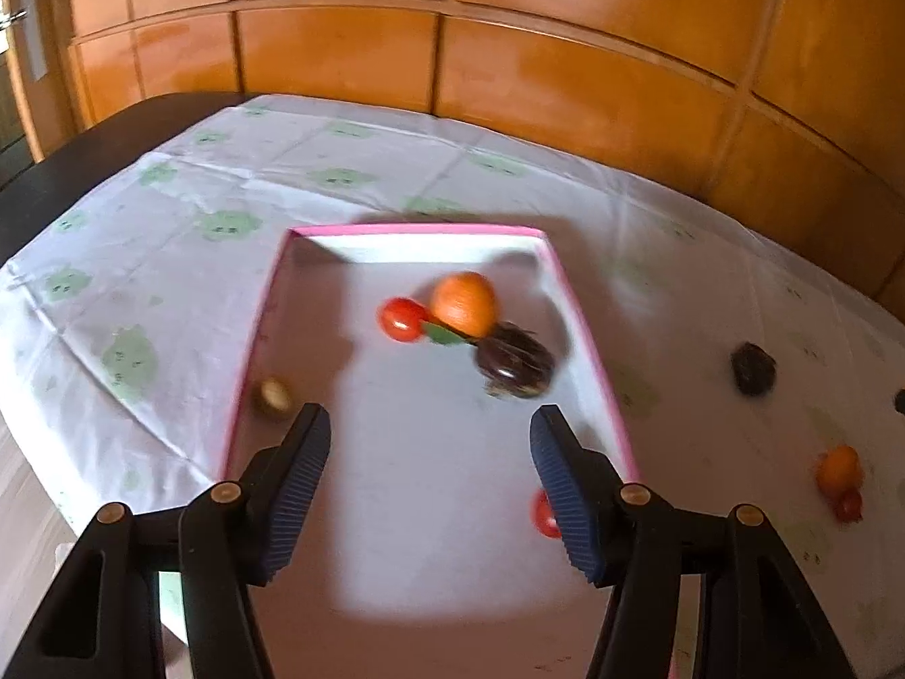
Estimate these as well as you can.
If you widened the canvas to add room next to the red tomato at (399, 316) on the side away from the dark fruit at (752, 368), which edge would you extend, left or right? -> Left
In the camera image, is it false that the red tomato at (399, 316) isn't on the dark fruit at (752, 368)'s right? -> No
